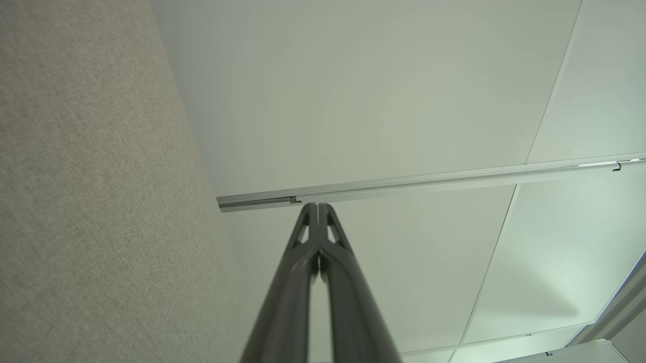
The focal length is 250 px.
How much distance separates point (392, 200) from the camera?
80.7 cm

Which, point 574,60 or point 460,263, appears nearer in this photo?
point 574,60

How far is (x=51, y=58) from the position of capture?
0.15 m

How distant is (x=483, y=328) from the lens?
1.25 metres

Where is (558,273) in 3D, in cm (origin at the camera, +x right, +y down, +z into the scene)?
(107.9, 38.3, 108.4)

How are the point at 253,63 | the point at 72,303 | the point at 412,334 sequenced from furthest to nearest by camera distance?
the point at 412,334 > the point at 253,63 > the point at 72,303

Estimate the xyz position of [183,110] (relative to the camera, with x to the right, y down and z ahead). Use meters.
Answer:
(-0.215, -0.123, 0.376)

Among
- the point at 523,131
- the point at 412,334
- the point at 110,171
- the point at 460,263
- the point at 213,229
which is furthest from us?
the point at 412,334

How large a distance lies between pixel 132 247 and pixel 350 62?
565 millimetres

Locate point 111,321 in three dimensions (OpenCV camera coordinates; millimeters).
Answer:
(-160, 99, 178)

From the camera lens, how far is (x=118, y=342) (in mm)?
181

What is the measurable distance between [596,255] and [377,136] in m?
1.23

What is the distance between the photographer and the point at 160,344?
228 mm

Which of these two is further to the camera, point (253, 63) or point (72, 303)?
point (253, 63)

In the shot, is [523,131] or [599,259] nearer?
[523,131]

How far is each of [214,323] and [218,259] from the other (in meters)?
0.10

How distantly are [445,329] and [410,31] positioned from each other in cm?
131.9

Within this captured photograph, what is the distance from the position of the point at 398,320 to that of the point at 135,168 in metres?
1.22

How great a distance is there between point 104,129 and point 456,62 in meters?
0.70

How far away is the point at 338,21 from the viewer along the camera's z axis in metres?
0.54

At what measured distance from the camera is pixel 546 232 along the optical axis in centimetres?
94.0

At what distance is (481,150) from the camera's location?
2.406ft

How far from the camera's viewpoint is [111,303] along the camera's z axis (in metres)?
0.18
